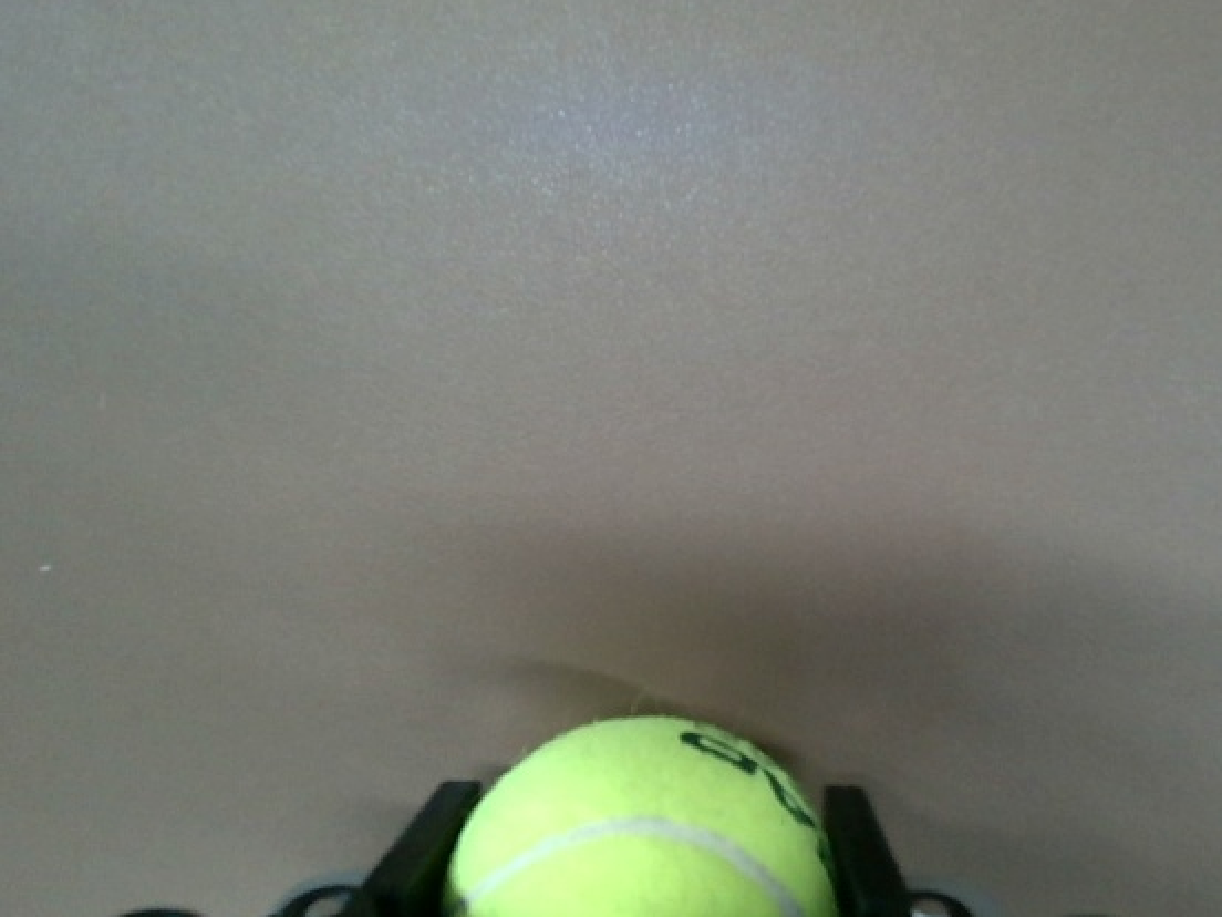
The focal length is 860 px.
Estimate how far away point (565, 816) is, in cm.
12.4
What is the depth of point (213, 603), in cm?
15.5
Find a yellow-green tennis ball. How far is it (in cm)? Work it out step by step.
Pixel: (643, 873)
Edge pixels: (450, 879), (829, 879)
Apparent size = 829 - 450 = 379 px
Physical size ≈ 5.6 cm
Distance = focal length · physical size / apparent size = 860 · 5.6 / 379 = 12.7 cm
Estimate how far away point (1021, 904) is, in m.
0.16
